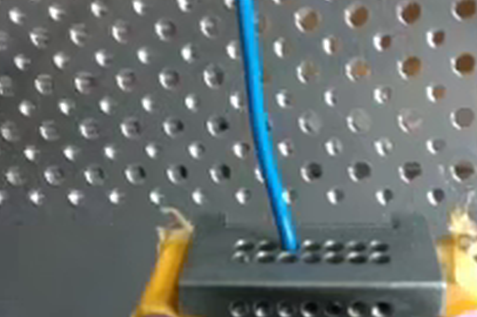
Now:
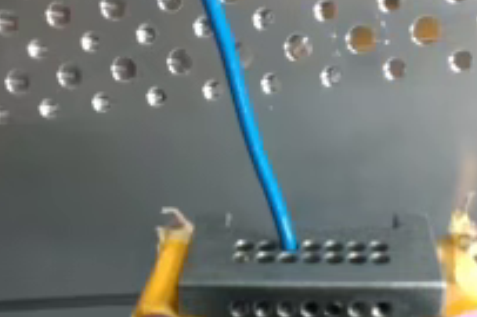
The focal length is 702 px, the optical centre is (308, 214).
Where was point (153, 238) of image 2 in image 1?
hidden
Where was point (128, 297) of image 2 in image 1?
out of view
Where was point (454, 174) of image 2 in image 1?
out of view
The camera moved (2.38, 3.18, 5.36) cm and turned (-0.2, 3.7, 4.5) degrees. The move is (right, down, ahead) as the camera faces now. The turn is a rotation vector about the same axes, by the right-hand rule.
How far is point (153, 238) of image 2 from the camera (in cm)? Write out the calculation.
Match in image 1: hidden, so can't triangulate
Depth by eye ≈ 24.5 cm
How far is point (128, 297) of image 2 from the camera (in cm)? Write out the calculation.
Match in image 1: out of view, so can't triangulate
Depth by eye ≈ 25.2 cm
